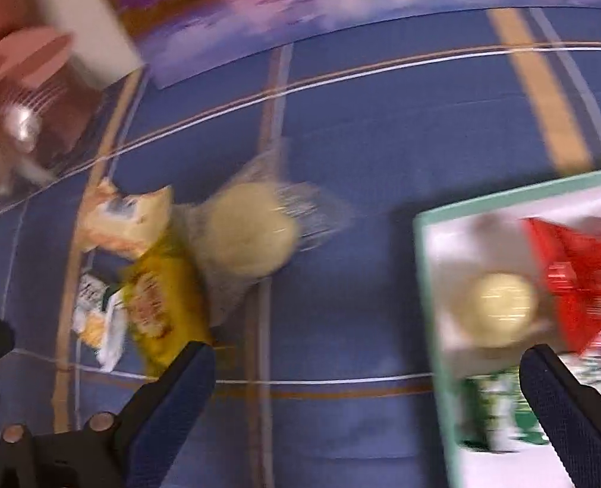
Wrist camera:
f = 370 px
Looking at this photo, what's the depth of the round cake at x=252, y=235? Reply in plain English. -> The round cake at x=252, y=235 sits 8.2 in from the camera.
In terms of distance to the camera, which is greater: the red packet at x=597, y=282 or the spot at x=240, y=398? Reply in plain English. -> In terms of distance to the camera, between the red packet at x=597, y=282 and the spot at x=240, y=398 the larger belongs to the spot at x=240, y=398.
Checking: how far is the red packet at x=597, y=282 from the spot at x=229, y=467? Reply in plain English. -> In the real scene, the red packet at x=597, y=282 and the spot at x=229, y=467 are separated by 8.9 in, point to point.
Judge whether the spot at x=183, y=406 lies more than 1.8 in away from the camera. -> yes
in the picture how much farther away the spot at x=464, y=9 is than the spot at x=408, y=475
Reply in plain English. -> The distance from the camera to the spot at x=464, y=9 exceeds that to the spot at x=408, y=475 by 3.7 in.
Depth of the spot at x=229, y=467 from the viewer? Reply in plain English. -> The distance from the camera to the spot at x=229, y=467 comes out to 7.8 in.
